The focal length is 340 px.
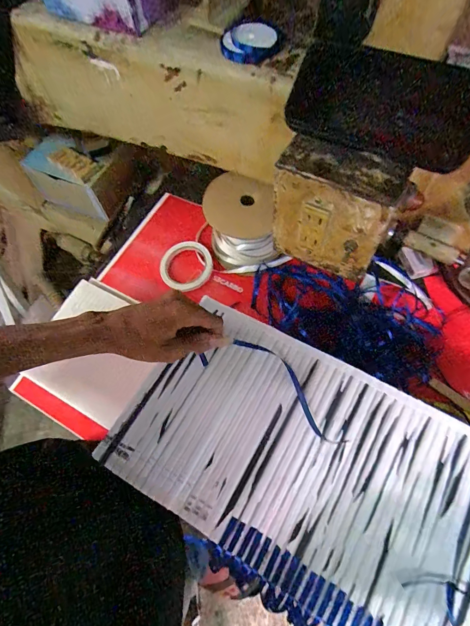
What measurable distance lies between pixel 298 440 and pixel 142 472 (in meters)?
0.170

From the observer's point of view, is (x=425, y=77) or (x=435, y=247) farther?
(x=435, y=247)

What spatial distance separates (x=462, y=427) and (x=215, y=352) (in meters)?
0.278

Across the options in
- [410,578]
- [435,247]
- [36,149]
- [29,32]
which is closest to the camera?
[410,578]

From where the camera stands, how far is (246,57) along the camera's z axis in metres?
0.381

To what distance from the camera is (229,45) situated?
1.273ft

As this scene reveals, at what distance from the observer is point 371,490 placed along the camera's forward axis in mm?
323

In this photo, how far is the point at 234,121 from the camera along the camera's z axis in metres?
0.463

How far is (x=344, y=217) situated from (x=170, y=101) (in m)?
0.291

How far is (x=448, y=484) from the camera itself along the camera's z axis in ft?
1.060

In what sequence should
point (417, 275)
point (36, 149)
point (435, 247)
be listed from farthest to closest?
point (36, 149)
point (417, 275)
point (435, 247)

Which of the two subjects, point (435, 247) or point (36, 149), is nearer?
point (435, 247)

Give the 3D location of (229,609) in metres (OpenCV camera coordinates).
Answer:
(-0.018, 0.946, 1.000)

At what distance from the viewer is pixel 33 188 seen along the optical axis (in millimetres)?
964

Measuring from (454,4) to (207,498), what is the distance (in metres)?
0.484

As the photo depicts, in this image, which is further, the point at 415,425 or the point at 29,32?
the point at 29,32

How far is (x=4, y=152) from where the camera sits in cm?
88.2

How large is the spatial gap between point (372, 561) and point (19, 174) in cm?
112.1

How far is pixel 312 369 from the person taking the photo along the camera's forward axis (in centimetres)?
38.6

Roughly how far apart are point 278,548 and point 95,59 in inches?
23.95

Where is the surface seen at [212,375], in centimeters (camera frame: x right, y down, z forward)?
(-2.7, 7.6, 39.4)

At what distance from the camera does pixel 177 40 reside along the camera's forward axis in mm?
408

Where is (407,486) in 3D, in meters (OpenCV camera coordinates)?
(0.173, 0.175, 0.324)
